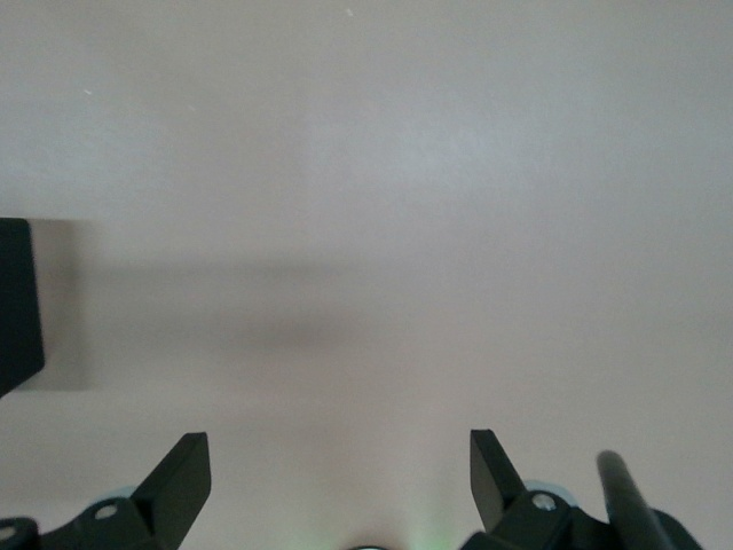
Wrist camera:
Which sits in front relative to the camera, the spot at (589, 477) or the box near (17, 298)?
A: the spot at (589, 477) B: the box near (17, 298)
B
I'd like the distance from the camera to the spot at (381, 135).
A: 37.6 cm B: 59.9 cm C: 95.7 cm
B
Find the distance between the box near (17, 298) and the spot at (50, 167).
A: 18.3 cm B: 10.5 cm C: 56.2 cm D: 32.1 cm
A
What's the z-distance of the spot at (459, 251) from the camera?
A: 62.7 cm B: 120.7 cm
A
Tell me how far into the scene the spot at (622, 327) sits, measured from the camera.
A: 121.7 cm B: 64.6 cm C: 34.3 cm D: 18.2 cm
B
